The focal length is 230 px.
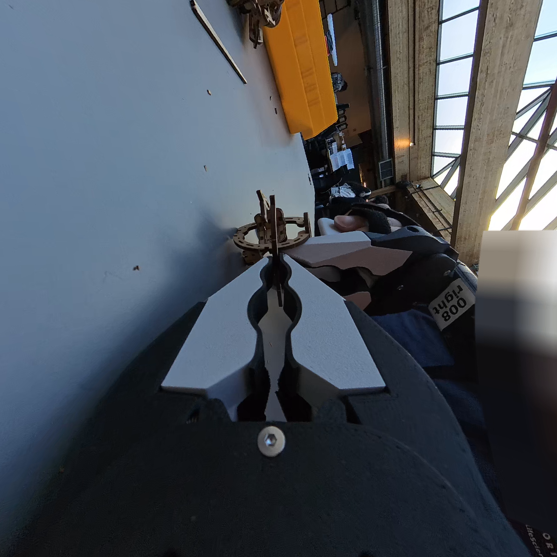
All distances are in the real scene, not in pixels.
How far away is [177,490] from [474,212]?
18.892 ft

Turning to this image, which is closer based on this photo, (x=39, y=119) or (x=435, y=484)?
(x=435, y=484)

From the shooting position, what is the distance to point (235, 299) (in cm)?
9.7

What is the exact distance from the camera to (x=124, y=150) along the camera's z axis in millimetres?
96

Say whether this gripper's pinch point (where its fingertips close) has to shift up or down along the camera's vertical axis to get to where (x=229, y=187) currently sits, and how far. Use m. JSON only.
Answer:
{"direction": "up", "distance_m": 0.057}

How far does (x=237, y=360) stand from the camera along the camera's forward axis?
0.07 m

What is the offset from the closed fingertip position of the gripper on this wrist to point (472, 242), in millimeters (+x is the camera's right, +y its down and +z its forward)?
(3843, -708, 4484)

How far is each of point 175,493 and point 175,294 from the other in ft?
0.26

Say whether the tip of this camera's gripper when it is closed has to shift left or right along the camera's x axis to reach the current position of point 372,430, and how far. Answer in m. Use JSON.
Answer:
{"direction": "right", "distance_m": 0.021}

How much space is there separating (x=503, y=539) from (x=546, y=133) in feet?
18.52

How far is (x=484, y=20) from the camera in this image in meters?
2.90

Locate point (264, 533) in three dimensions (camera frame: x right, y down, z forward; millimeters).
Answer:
(-2, 42, 39)

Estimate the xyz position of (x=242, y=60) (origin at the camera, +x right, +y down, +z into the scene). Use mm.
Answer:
(-43, -257, 276)

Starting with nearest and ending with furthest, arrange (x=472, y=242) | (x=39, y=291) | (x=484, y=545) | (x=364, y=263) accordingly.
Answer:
(x=484, y=545) → (x=39, y=291) → (x=364, y=263) → (x=472, y=242)

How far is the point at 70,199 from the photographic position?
2.90 inches

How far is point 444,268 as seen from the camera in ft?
0.63

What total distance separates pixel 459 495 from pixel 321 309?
0.190 feet

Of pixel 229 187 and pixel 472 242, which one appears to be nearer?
pixel 229 187

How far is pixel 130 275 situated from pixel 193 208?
60mm

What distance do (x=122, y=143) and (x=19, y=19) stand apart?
3.6cm

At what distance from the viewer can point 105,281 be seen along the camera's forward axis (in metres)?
0.08

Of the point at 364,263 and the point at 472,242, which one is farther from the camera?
the point at 472,242

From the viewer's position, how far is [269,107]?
1.200 ft

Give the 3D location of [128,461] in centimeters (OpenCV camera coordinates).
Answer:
(-3.0, 3.7, 4.7)

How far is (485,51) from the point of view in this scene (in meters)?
3.04

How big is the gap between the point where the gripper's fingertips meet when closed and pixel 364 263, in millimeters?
65

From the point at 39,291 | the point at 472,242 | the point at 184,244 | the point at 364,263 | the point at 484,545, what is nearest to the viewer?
the point at 484,545
